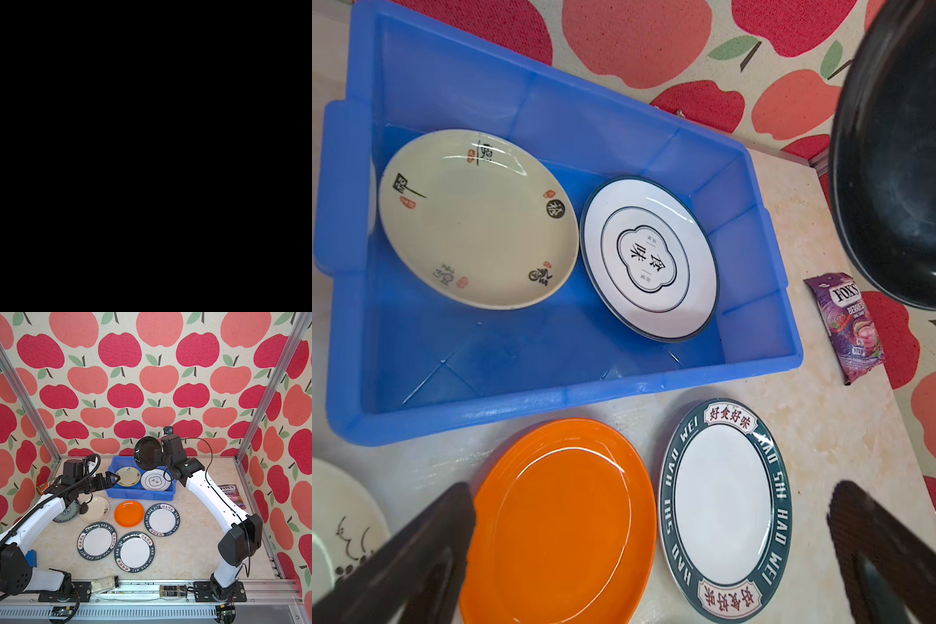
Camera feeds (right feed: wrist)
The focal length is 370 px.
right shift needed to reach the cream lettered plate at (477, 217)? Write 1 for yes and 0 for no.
0
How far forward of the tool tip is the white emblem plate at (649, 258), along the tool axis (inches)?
12.2 in.
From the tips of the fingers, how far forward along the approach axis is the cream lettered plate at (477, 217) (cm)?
Roughly 23.7 cm ahead of the tips.
